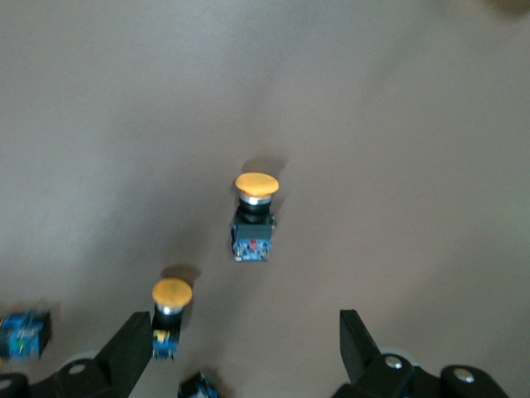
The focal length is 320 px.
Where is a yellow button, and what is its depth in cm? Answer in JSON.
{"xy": [254, 184], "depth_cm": 28.1}
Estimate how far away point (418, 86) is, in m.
0.299
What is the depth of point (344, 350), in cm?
14.0
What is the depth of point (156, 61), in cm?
25.1
